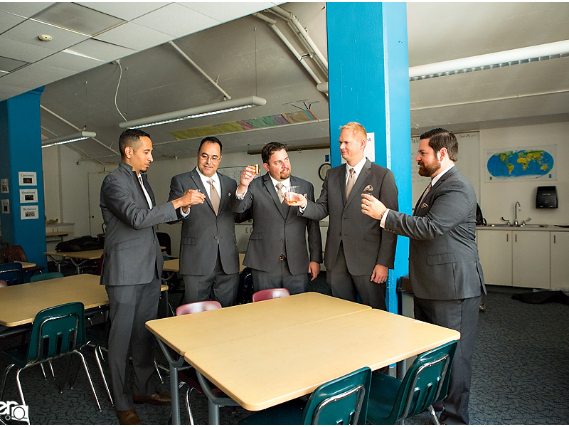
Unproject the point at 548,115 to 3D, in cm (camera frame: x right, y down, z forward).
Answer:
(373, -138, 591)

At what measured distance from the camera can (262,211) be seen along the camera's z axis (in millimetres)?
3140

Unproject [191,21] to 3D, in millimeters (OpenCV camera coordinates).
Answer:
(-862, -1780, 3876)

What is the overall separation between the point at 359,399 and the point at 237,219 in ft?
6.43

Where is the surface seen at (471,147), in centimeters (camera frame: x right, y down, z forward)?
(311, -109, 694)

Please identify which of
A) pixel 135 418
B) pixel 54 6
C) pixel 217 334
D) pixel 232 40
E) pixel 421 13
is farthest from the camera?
pixel 232 40

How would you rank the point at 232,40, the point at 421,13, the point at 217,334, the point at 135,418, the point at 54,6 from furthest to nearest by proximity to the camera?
1. the point at 232,40
2. the point at 421,13
3. the point at 54,6
4. the point at 135,418
5. the point at 217,334

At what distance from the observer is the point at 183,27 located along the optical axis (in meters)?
4.00

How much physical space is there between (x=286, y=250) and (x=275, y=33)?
141 inches

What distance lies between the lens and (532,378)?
11.3ft

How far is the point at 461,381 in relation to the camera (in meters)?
2.51

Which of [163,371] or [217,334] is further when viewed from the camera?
[163,371]

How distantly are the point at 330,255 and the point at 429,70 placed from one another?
2.52 m

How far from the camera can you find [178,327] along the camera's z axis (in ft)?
7.32

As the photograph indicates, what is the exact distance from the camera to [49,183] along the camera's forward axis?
10.8 metres

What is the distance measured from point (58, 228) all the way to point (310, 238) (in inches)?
380

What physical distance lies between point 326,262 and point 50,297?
217 centimetres

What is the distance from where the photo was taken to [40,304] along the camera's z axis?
119 inches

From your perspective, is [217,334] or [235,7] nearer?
[217,334]

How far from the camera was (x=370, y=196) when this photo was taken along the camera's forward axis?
255cm

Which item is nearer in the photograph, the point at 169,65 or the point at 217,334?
the point at 217,334

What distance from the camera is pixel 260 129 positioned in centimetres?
782

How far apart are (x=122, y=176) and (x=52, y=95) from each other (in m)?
7.32
